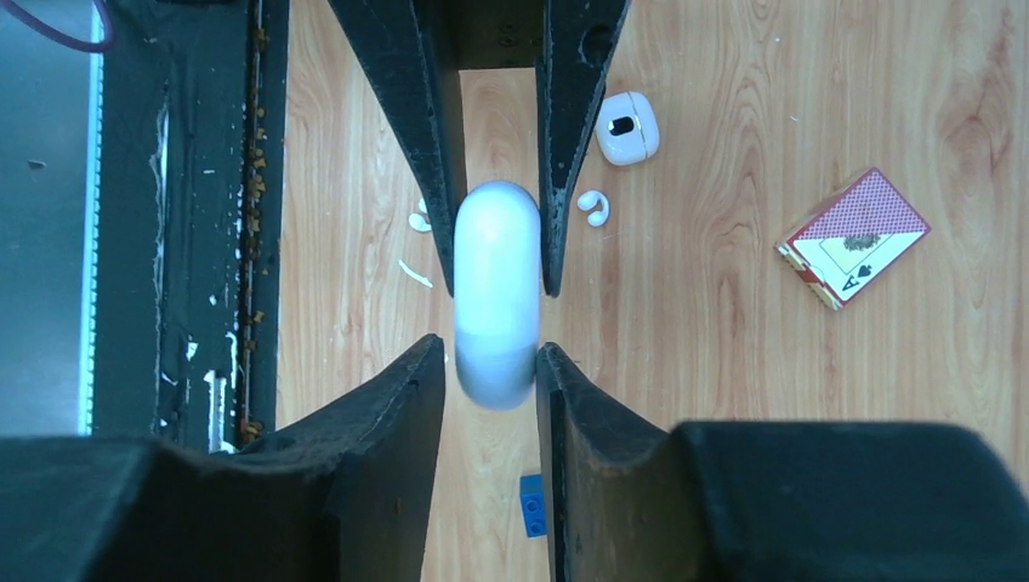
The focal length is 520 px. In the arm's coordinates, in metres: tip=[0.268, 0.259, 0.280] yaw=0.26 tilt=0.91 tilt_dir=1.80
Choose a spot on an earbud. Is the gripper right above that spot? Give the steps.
Earbud: at (591, 197)
Where the gripper would land: (488, 350)
Error right in the picture ≈ 0.076 m
Error up in the picture ≈ 0.097 m
Picture right, in the arm's axes = (cos(yaw), sin(yaw)) = (cos(0.26), sin(0.26)) = (0.966, 0.257)
Picture up, in the arm's axes = (-sin(yaw), cos(yaw)) = (-0.257, 0.966)
Move = error right × picture right + error up × picture up = 0.076 × (0.966, 0.257) + 0.097 × (-0.257, 0.966) = (0.048, 0.113) m
Target = tip + move = (0.268, 0.259) + (0.048, 0.113) = (0.316, 0.372) m
Distance to move = √(0.048² + 0.113²) = 0.123 m
Lined up (within 0.02 m)? 0.123 ≥ 0.02, so no
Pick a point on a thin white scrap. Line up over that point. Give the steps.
Thin white scrap: at (419, 278)
Where the gripper would land: (488, 350)
Error right in the picture ≈ -0.060 m
Error up in the picture ≈ 0.035 m
Picture right, in the arm's axes = (cos(yaw), sin(yaw)) = (cos(0.26), sin(0.26)) = (0.966, 0.257)
Picture up, in the arm's axes = (-sin(yaw), cos(yaw)) = (-0.257, 0.966)
Move = error right × picture right + error up × picture up = -0.060 × (0.966, 0.257) + 0.035 × (-0.257, 0.966) = (-0.067, 0.018) m
Target = tip + move = (0.268, 0.259) + (-0.067, 0.018) = (0.201, 0.277) m
Distance to move = √((-0.067)² + 0.018²) = 0.069 m
Lined up before the move (within 0.02 m)? 0.069 ≥ 0.02, so no
